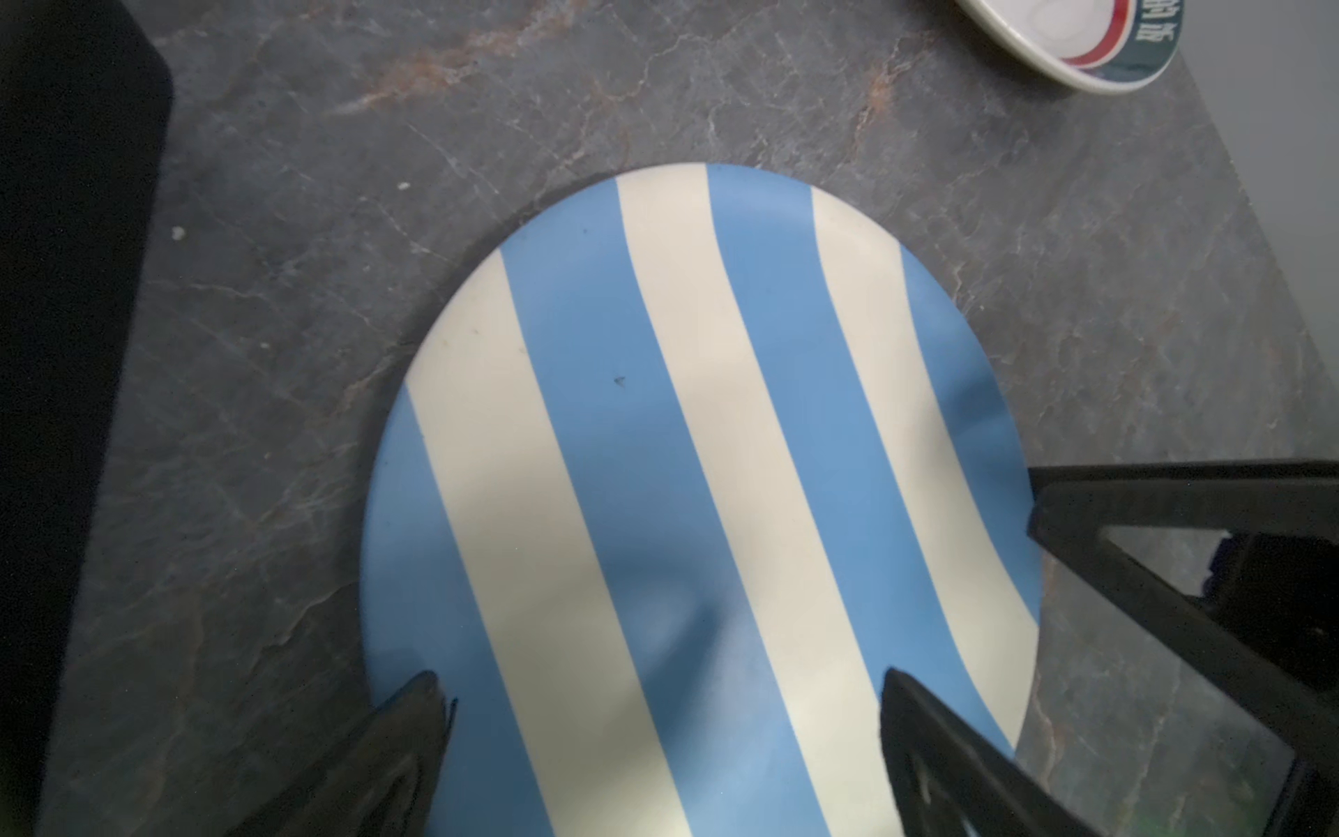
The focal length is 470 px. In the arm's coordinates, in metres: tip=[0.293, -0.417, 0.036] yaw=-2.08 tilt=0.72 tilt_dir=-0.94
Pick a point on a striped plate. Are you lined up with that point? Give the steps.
Striped plate: at (699, 503)
Where the gripper would land if it went straight down: (626, 661)
Gap right in the image ≈ 0.021 m
Gap up in the image ≈ 0.037 m
Image right, in the arm's axes = (cos(yaw), sin(yaw)) = (cos(-2.08), sin(-2.08)) = (-0.487, -0.873)
Image up, in the arm's axes = (-sin(yaw), cos(yaw)) = (0.873, -0.487)
Move = gap right × image right + gap up × image up = 0.021 × (-0.487, -0.873) + 0.037 × (0.873, -0.487) = (0.022, -0.036) m
Target = tip + move = (0.293, -0.417) + (0.022, -0.036) = (0.315, -0.453) m
Length of the move = √(0.022² + (-0.036)²) = 0.042 m
Lined up (within 0.02 m)? 0.042 ≥ 0.02, so no
